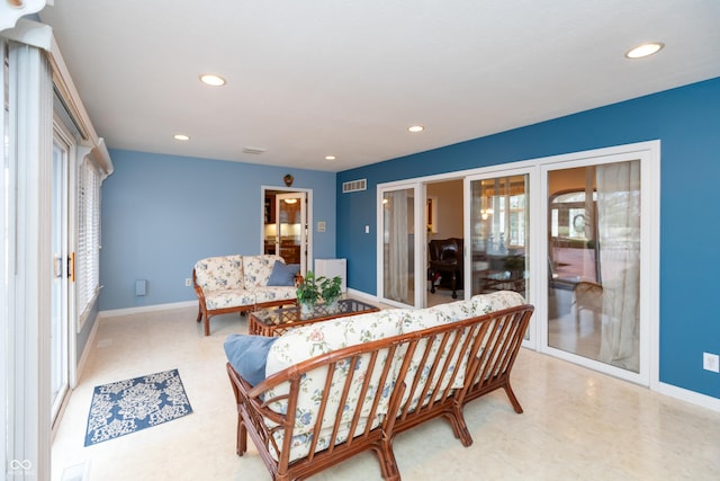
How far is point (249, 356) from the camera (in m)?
1.568
